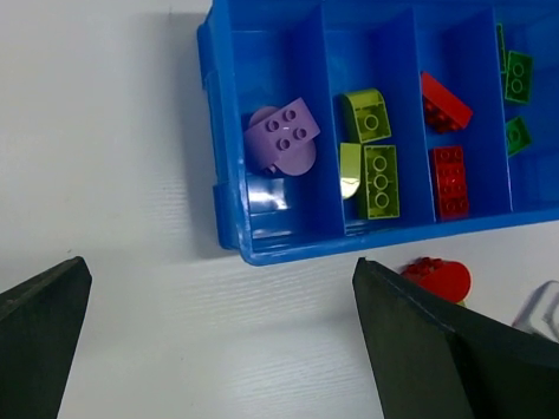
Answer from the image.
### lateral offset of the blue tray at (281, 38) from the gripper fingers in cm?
right 4.5

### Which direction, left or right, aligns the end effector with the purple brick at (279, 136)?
right

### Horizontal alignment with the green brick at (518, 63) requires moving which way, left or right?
right

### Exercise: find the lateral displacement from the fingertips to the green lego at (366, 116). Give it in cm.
right 11.7

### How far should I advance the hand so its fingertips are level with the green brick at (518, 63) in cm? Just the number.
31.9

